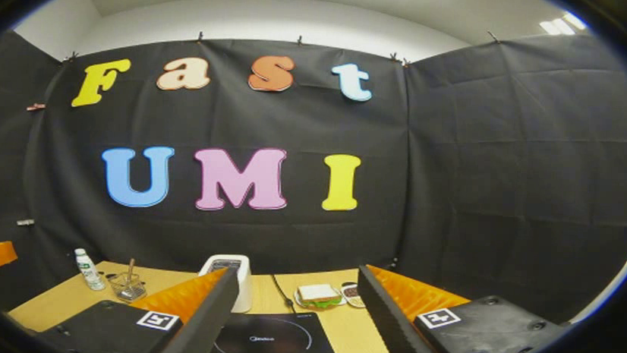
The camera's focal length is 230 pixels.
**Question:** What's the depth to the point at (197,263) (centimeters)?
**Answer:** 81.1 cm.

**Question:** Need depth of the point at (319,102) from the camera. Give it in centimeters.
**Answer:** 95.7 cm.

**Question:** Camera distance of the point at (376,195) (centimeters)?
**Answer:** 102.8 cm.

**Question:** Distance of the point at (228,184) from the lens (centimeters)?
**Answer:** 85.4 cm.

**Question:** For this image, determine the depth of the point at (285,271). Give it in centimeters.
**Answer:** 91.5 cm.

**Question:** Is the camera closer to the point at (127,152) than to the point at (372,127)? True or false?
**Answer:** True.

